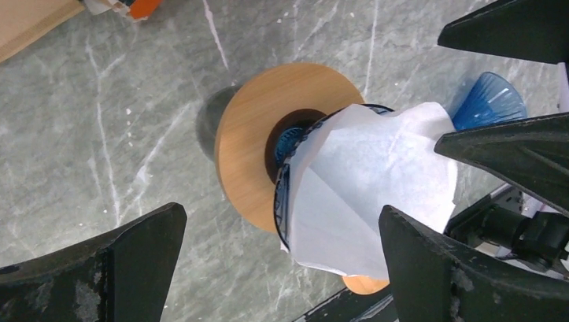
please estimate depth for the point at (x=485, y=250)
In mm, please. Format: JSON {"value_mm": 587}
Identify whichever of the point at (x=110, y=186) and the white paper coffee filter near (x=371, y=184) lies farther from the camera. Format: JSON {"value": "point at (x=110, y=186)"}
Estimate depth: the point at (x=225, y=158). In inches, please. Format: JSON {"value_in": 8.3}
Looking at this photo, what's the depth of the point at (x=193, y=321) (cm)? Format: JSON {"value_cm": 38.5}
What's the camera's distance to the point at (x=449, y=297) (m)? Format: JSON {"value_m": 0.080}
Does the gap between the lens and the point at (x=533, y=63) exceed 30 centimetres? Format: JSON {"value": true}
